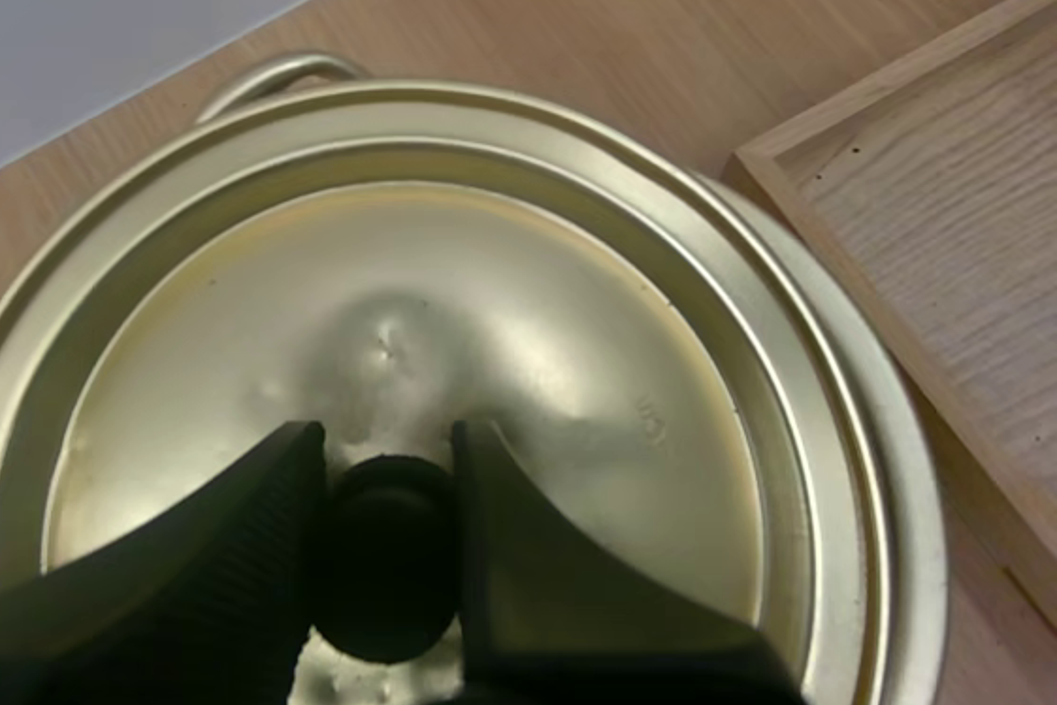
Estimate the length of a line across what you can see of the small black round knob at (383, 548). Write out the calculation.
True size: about 3.0 cm
Edges: (383, 457), (383, 662)
Apparent size = 662 - 457 = 205 px
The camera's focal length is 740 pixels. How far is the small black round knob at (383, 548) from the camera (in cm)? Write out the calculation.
Distance from the camera = focal length * true size / apparent size = 740 * 3.0 / 205 = 10.8 cm
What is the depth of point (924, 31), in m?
0.246
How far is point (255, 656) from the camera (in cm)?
9.0
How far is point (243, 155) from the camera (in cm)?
14.2
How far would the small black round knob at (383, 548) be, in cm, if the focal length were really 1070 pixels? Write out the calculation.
Distance from the camera = focal length * true size / apparent size = 1070 * 3.0 / 205 = 15.7 cm
